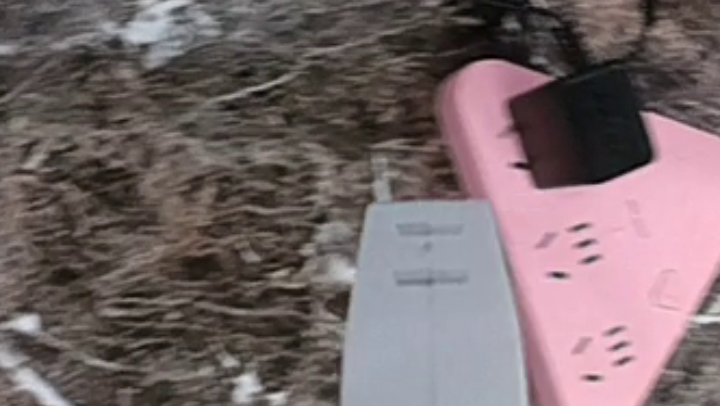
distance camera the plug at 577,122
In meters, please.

0.235 m, roughly.

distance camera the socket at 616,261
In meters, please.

0.269 m, roughly.

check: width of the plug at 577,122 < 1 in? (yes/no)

no

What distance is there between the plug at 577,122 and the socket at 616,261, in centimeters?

Close to 6.5 cm.

